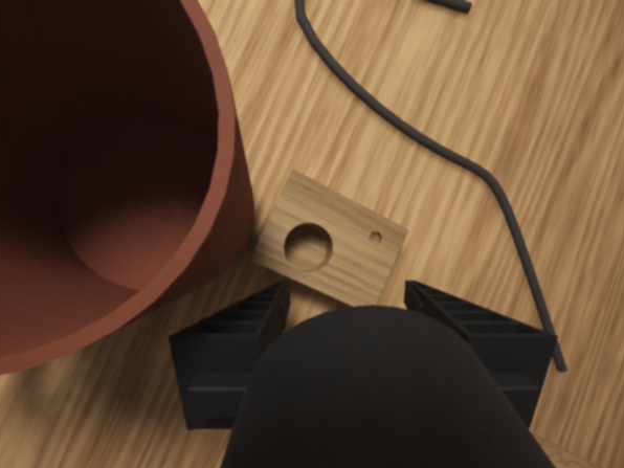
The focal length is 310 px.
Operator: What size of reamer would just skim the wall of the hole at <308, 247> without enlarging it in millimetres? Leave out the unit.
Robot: 24
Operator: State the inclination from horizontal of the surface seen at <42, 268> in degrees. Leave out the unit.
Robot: 90
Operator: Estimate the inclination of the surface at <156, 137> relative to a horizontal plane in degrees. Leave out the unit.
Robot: 0
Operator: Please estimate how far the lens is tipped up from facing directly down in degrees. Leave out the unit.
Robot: 9
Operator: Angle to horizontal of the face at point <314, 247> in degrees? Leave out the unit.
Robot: 0
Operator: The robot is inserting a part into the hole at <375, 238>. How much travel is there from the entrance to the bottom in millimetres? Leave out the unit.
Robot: 3
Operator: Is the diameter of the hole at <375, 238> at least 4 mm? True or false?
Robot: true
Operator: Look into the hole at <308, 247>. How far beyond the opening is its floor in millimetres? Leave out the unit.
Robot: 17
